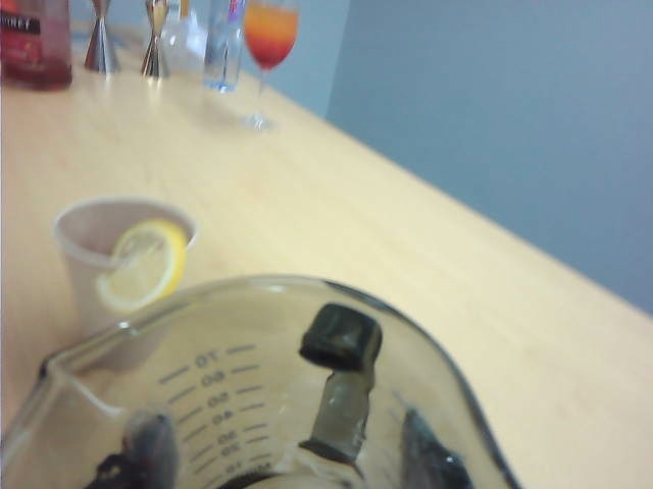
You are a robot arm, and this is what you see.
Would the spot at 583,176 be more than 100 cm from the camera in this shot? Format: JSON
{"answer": true}
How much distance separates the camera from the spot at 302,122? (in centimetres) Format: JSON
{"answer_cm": 81.0}
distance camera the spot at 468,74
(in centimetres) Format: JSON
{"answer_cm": 173.0}
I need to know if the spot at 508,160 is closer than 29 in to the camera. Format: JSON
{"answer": false}
